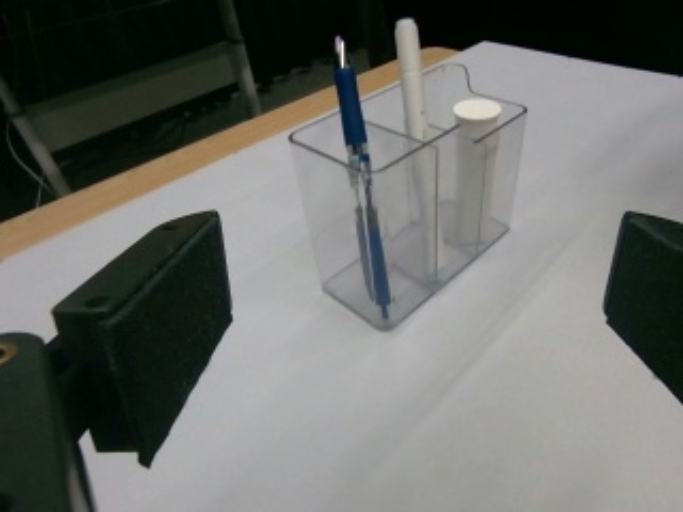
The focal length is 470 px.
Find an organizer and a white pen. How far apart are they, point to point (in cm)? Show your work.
Organizer: at (442, 188), depth ≈ 23.5 cm
White pen: at (408, 30), depth ≈ 25.3 cm
Difference across the image ≈ 9.1 cm
Depth difference = 25.3 − 23.5 = 1.8 cm
Straight-line distance = √(difference across the image² + depth difference²) = √(9.1² + 1.8²) = 9.3 cm
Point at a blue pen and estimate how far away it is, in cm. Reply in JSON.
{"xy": [344, 75], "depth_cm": 23.3}
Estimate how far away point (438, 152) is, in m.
0.218
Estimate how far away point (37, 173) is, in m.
1.499
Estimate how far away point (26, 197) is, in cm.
155.5
